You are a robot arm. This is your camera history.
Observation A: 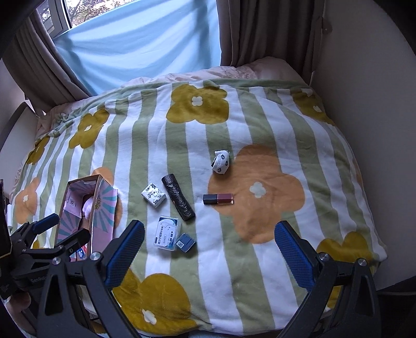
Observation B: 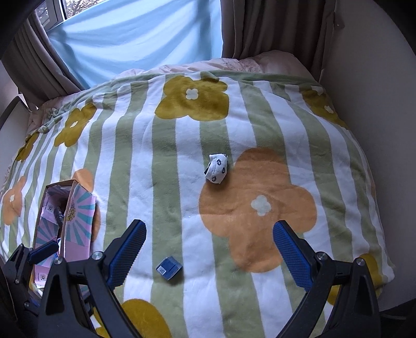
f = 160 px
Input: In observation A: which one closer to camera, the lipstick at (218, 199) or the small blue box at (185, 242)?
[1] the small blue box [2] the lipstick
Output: 1
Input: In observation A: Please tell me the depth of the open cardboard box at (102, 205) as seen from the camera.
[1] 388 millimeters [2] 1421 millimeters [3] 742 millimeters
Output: 1
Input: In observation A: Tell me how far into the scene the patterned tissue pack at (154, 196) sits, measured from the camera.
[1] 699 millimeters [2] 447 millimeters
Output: 2
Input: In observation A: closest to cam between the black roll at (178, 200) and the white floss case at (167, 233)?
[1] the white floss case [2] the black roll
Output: 1
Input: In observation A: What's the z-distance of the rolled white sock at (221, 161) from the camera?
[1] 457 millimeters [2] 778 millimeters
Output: 1
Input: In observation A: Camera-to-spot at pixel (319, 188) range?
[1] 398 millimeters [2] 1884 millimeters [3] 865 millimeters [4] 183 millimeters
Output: 1
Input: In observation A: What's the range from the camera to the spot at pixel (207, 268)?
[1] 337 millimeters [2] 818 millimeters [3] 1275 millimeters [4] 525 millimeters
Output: 1
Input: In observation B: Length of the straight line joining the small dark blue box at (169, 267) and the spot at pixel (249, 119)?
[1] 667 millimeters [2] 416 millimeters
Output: 2
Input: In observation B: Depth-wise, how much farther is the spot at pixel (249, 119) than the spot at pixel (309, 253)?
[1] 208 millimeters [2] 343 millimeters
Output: 2
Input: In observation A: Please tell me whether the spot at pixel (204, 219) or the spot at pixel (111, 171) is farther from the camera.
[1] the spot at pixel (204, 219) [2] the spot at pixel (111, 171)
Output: 2
